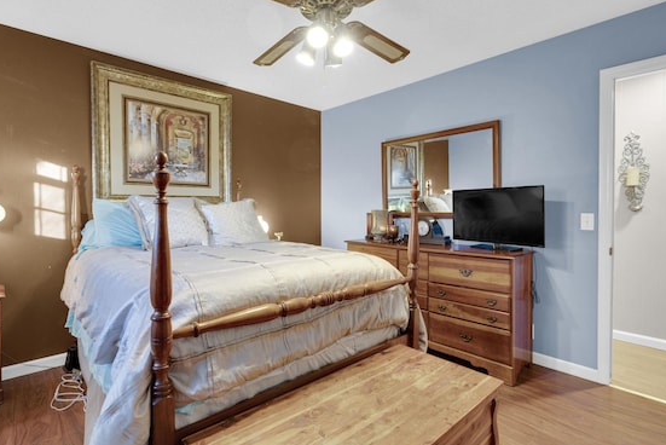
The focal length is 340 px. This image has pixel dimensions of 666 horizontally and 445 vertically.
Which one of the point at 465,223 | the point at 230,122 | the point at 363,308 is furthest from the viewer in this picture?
the point at 230,122

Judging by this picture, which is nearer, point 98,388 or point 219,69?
point 98,388

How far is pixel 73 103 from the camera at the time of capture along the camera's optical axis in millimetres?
2665

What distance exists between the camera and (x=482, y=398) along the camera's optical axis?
1480 millimetres

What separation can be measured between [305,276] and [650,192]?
3.39 m

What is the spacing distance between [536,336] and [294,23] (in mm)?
3015

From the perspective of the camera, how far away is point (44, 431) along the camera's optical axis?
1.83m

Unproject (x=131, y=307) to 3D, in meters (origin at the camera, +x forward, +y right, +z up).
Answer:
(1.29, -0.78, -0.33)

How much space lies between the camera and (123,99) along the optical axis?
290cm

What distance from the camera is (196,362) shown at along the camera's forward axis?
1185mm

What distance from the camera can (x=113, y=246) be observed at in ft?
7.96

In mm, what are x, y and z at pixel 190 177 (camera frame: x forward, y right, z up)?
(3374, -1440, 457)

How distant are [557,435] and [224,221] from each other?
257 centimetres

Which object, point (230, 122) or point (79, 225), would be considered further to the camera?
point (230, 122)

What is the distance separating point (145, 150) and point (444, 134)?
2.79m

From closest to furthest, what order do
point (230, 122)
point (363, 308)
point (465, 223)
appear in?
point (363, 308) → point (465, 223) → point (230, 122)

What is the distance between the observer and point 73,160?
2.68 metres

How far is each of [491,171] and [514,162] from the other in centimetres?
18

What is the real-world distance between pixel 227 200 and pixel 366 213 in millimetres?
1590

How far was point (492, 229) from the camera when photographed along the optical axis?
111 inches

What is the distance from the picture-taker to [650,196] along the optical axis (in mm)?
3218

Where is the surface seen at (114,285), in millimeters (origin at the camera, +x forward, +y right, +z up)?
(1524, -1005, -290)

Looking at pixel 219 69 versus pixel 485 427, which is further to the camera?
pixel 219 69
